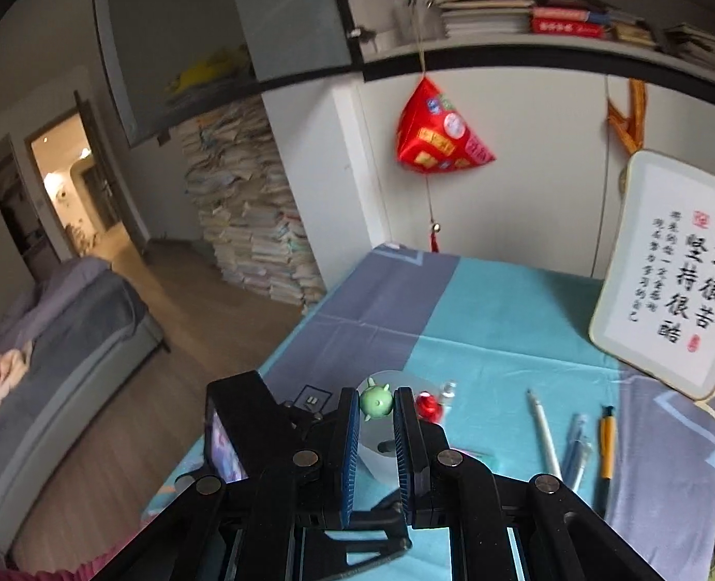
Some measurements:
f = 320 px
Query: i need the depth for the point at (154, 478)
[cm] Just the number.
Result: 81.6
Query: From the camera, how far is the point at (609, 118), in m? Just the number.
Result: 0.364
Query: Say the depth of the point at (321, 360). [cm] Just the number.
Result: 39.8
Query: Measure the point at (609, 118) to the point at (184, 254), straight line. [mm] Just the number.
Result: 2792
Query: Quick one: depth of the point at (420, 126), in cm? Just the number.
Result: 48.7
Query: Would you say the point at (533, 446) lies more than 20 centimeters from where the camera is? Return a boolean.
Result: true
